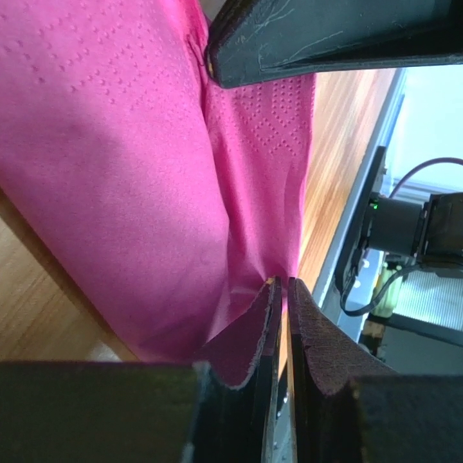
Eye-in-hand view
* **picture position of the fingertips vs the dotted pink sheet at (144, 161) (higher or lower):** Lower
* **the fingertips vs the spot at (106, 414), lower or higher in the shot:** Higher
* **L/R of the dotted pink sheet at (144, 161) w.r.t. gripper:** Left
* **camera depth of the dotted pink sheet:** 8 cm
